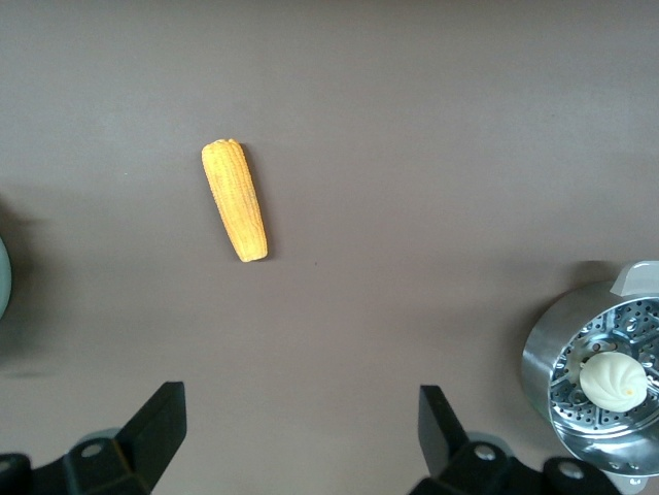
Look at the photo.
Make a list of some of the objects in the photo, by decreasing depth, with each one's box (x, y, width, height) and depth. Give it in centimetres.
1. metal steamer pot: [522, 261, 137, 225]; 54.0 cm
2. light green bowl: [0, 239, 11, 79]; 53.2 cm
3. yellow corn cob: [202, 139, 66, 123]; 48.0 cm

